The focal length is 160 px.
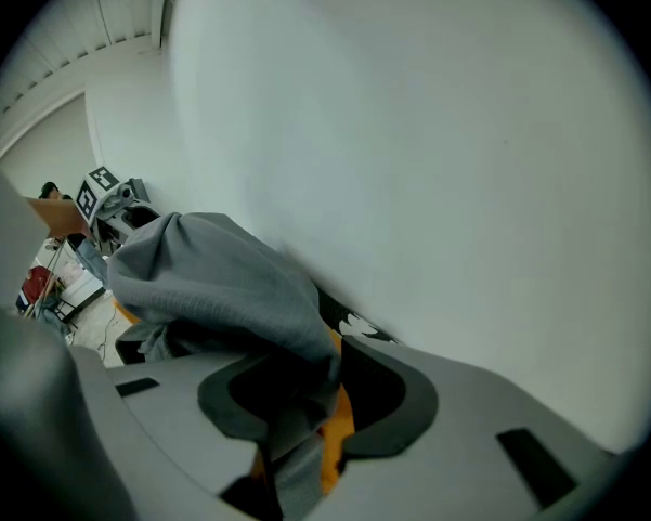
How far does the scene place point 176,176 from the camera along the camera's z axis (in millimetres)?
1380

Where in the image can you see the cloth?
[218,277]

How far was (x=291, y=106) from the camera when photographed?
0.232 meters

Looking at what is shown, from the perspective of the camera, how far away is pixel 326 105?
0.646 ft

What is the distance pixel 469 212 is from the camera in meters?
0.151

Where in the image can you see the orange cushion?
(337, 418)
